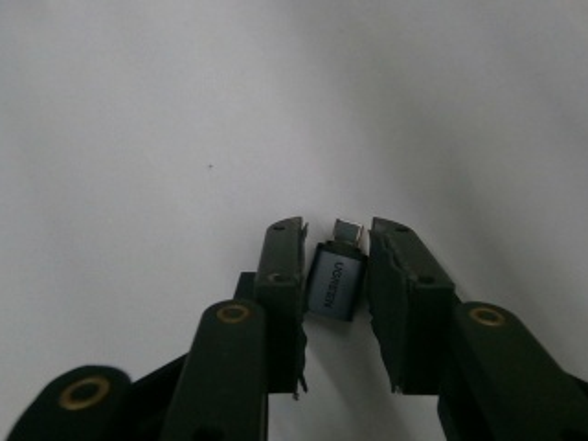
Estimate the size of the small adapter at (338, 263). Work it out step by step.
Actual size ≈ 2.5 cm
Edges: (326, 314), (349, 223)
Apparent size = √((349 - 326)² + (314 - 223)²) = 94 px
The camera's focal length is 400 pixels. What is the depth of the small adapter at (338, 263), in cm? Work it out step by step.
Distance = focal length · actual size / apparent size = 400 · 2.5 / 94 = 10.6 cm
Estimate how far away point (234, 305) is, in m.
0.067
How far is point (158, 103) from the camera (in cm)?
12.8
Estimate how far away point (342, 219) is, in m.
0.117
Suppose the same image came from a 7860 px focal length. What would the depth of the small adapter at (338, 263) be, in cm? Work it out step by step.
Distance = focal length · actual size / apparent size = 7860 · 2.5 / 94 = 209.0 cm
